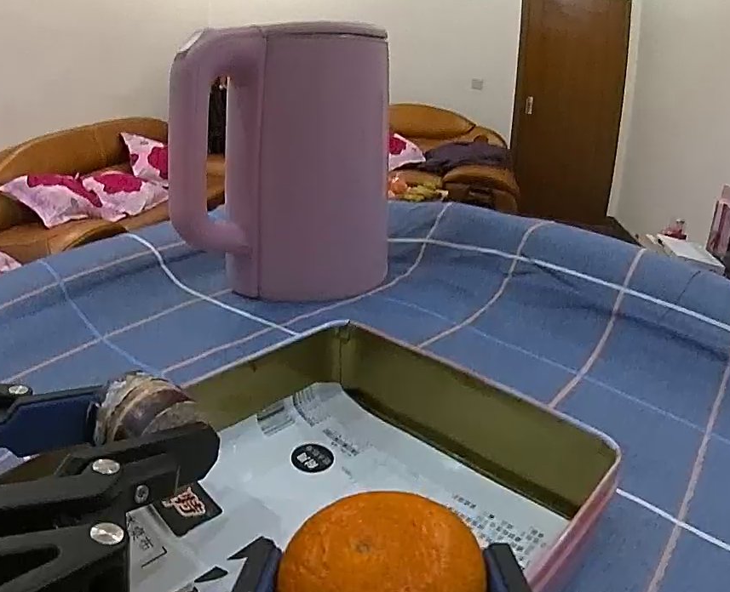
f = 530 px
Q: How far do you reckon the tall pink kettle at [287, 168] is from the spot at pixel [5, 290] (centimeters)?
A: 25.0
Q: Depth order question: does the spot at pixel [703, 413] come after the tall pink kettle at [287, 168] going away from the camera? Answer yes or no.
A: No
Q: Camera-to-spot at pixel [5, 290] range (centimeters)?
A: 36.1
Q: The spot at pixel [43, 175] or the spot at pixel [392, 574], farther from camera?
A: spot at pixel [43, 175]
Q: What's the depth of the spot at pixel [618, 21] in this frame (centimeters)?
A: 353.6
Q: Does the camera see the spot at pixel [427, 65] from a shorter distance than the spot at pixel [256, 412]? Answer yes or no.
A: No
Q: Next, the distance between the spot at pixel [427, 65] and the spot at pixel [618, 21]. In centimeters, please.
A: 165.3
